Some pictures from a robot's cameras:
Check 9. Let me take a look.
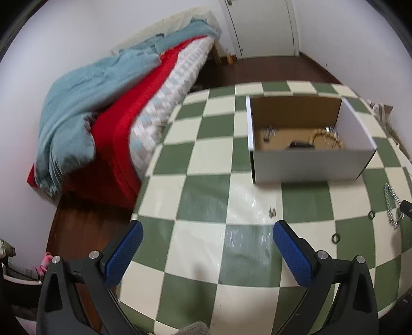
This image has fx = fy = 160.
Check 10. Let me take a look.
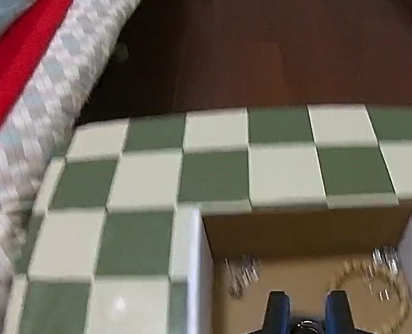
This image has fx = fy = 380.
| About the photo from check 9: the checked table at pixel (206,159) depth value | 0.27 m |
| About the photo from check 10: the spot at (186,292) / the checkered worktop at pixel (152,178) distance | 0.14 m |
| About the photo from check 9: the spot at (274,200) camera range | 0.20 m |
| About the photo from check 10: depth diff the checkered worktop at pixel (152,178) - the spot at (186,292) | 0.10 m |
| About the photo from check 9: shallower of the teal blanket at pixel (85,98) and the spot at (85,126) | the spot at (85,126) |
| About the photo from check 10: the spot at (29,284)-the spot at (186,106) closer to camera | the spot at (29,284) |
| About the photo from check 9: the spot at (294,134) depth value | 0.25 m |
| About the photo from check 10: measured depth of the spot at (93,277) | 0.34 m |
